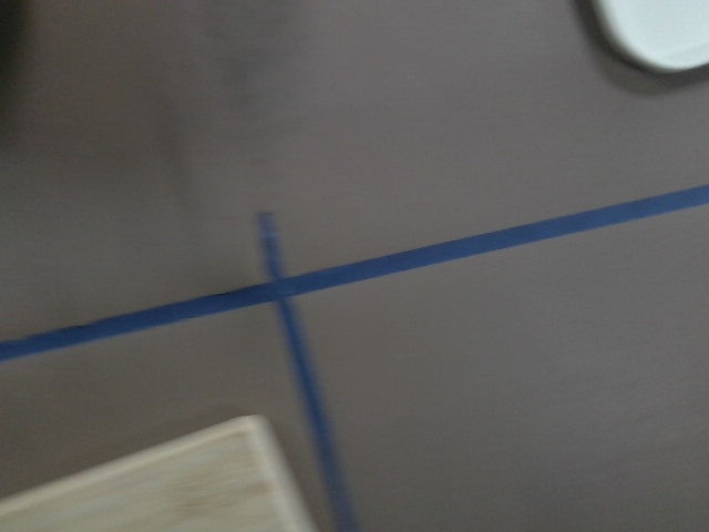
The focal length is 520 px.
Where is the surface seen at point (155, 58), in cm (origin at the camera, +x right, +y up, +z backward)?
(-10.0, 10.6, -25.8)

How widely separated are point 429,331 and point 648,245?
128 millimetres

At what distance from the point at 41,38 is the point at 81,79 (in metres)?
0.028

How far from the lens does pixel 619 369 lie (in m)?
0.277

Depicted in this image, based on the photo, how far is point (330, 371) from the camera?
265 mm

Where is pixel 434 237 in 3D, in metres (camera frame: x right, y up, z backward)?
(0.042, 0.016, -0.268)

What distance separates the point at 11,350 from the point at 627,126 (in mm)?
337

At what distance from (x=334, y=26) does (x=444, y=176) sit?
3.76 inches

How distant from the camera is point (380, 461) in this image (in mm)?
267

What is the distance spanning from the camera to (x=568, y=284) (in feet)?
0.901

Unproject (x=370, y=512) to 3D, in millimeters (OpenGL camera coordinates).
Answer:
(8, -126, -267)

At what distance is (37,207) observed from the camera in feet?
0.838

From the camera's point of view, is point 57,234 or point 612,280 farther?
point 612,280

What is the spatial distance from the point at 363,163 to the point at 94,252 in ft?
0.467

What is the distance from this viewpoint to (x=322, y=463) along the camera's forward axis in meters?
0.265

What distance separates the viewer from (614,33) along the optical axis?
272 mm

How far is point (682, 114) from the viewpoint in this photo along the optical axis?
0.275 meters

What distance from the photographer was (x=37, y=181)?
0.255 m
